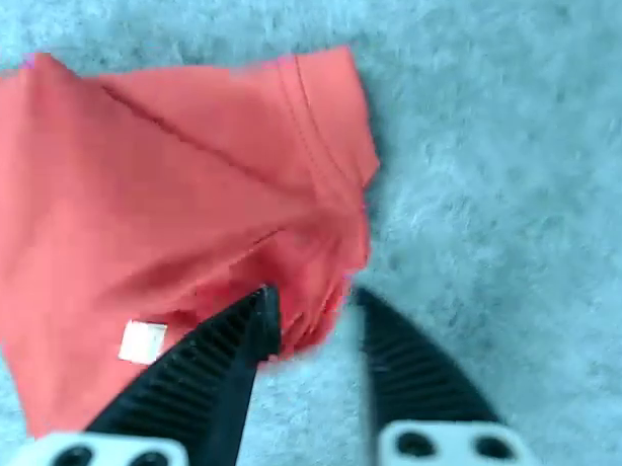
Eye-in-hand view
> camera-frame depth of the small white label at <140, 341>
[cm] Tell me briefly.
Close to 17.1 centimetres.
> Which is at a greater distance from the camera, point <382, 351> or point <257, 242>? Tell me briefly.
Point <257, 242>.
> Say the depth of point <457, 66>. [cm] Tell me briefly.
Close to 18.8 centimetres.
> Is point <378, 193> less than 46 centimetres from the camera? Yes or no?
Yes
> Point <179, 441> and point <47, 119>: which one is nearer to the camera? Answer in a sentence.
That's point <179, 441>.
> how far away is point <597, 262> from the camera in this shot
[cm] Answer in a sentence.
Point <597, 262> sits about 21.8 centimetres away.
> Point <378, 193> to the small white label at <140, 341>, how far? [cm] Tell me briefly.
Close to 11.4 centimetres.
